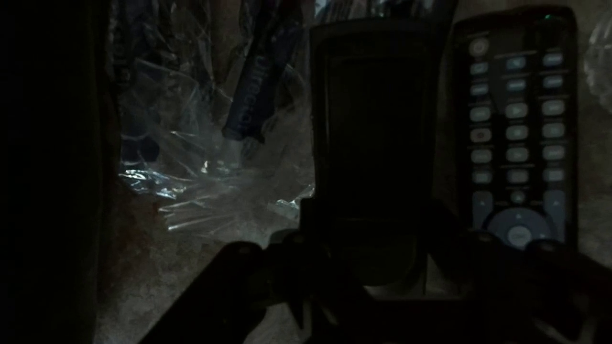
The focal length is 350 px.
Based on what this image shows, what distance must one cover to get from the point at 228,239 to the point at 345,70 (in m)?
0.143

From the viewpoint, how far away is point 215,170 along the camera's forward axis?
0.210m

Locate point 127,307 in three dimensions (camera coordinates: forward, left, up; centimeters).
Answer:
(26.9, 13.8, -10.2)

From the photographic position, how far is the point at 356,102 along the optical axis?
14.1 cm

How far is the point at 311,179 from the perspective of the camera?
203mm

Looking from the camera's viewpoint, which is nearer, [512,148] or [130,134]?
[512,148]

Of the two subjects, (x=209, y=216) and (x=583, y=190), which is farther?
(x=209, y=216)

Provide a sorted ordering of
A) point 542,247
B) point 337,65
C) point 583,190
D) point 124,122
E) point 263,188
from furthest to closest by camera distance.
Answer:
1. point 263,188
2. point 124,122
3. point 583,190
4. point 337,65
5. point 542,247

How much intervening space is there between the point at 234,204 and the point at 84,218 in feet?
0.345

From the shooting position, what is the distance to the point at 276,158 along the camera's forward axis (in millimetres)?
202

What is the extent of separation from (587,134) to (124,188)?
28.0 centimetres

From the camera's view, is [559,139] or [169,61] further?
[169,61]

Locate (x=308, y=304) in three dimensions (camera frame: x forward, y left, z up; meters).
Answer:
(0.102, 0.000, -0.038)

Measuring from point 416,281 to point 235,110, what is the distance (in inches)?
4.84

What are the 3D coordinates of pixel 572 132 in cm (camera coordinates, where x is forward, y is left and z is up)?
(14.4, -10.9, 1.7)

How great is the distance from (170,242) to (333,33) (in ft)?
0.616

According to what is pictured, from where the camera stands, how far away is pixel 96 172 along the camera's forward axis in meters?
0.242

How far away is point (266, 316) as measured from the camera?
0.736 feet

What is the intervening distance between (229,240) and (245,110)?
0.093m

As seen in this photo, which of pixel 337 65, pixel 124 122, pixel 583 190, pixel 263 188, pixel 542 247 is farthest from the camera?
pixel 263 188

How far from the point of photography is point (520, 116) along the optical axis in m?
0.148

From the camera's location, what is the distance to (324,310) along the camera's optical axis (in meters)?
0.085

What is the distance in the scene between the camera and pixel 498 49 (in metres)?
0.151
